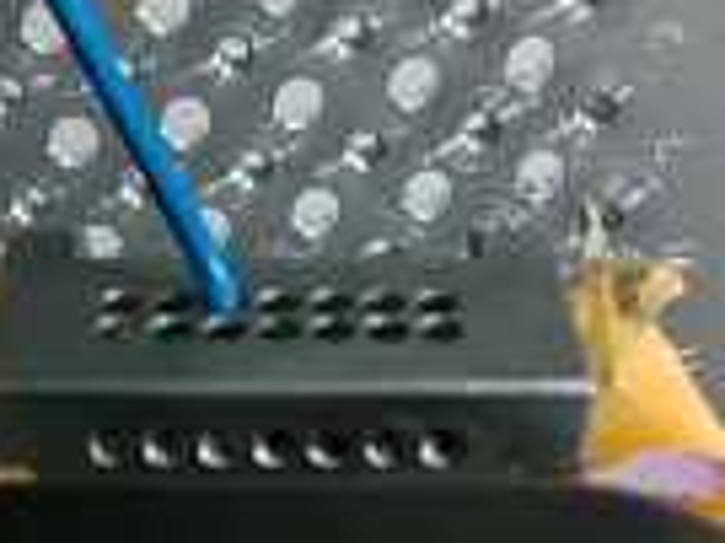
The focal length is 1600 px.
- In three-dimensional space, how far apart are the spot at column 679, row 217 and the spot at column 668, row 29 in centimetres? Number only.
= 3.4
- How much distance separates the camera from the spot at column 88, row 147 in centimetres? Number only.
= 28.4
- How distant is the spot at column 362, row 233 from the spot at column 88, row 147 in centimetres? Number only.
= 5.1
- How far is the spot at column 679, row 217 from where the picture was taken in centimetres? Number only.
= 29.5
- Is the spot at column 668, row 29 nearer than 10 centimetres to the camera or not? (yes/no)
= no
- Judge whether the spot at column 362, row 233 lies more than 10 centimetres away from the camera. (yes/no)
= yes
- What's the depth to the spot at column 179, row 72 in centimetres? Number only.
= 27.9
